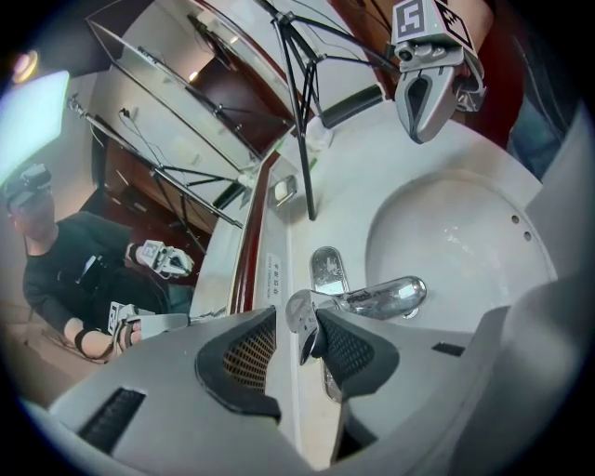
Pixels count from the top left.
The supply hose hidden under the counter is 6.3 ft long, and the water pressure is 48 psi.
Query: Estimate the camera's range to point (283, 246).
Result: Around 32.7 centimeters
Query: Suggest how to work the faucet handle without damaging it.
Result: Grip it lightly and move it slowly.
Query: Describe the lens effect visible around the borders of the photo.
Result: Fisheye distortion with dark, rounded corners.
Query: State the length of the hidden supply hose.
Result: 6.3 ft
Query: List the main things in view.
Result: A sink with a chrome faucet, gripper jaws, a mirror, black tripod stands and a person's reflection are in view.
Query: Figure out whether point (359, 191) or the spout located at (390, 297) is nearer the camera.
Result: The spout located at (390, 297)
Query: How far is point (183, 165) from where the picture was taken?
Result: Around 60.1 centimeters
